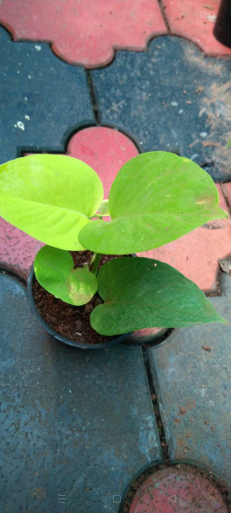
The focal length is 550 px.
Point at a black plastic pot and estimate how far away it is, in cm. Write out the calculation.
Position in the image: (63, 338)
Edge pixels: (28, 297), (106, 348)
Apparent span = √((106 − 28)² + (348 − 297)²) = 93 px
Real span ≈ 8.8 cm
Depth = focal length × real span ÷ apparent span = 550 × 8.8 ÷ 93 = 52.0 cm
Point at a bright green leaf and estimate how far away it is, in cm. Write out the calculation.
Position in the image: (153, 205)
Edge pixels: (81, 242), (209, 175)
Apparent span = √((209 − 81)² + (242 − 175)²) = 144 px
Real span ≈ 10.0 cm
Depth = focal length × real span ÷ apparent span = 550 × 10.0 ÷ 144 = 38.2 cm
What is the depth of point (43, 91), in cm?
70.7
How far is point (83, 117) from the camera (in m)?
0.69
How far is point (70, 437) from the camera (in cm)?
52.4
